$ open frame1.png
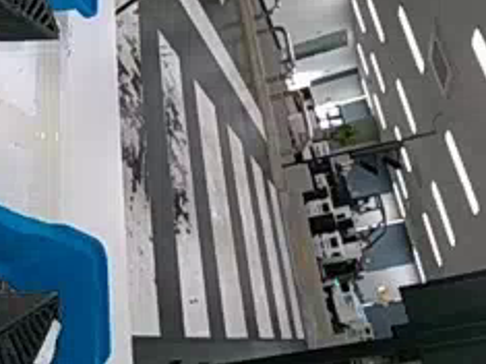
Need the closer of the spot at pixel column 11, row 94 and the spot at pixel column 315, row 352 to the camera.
spot at pixel column 11, row 94

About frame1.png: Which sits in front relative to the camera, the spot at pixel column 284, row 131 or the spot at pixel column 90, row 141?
spot at pixel column 90, row 141

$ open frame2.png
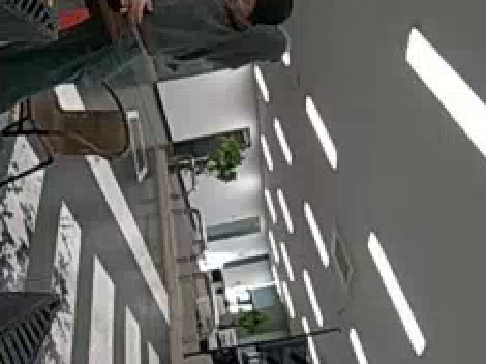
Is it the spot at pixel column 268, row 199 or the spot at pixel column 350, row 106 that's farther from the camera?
spot at pixel column 268, row 199

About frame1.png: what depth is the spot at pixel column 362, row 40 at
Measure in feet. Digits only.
25.1

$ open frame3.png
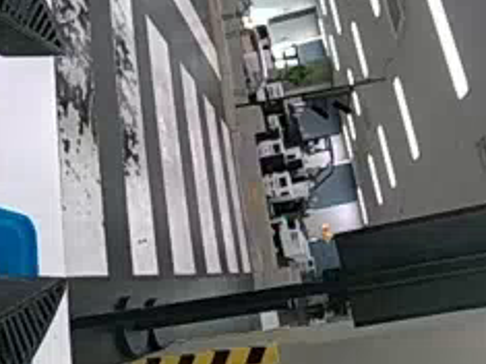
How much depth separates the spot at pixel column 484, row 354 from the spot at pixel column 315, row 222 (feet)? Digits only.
24.8

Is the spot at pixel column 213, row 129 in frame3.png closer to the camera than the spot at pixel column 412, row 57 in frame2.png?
No

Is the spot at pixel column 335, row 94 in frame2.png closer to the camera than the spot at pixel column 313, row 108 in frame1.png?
Yes

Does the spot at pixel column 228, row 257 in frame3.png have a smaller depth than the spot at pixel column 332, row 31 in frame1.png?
Yes

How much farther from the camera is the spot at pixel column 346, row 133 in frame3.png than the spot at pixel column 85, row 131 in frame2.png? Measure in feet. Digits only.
23.2

